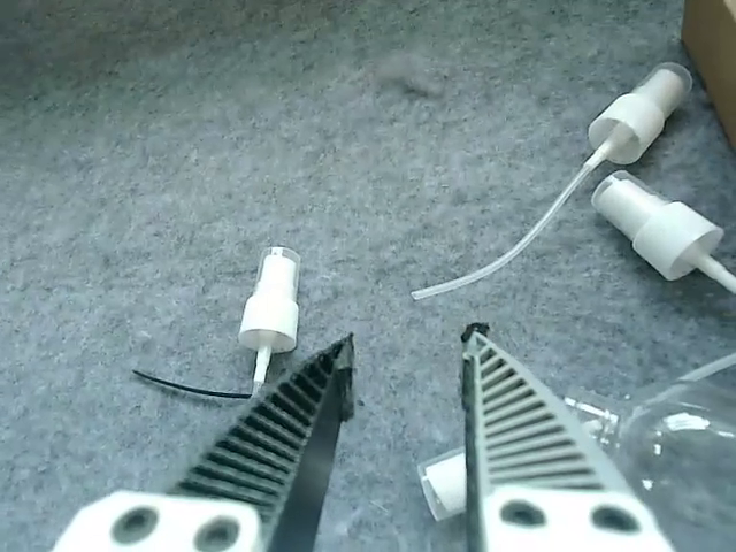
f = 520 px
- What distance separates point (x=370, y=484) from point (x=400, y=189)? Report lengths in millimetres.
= 129
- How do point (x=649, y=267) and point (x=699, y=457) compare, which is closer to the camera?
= point (x=699, y=457)
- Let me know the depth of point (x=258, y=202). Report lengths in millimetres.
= 263
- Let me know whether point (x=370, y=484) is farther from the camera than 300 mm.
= no
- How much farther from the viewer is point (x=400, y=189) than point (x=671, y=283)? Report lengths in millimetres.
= 55
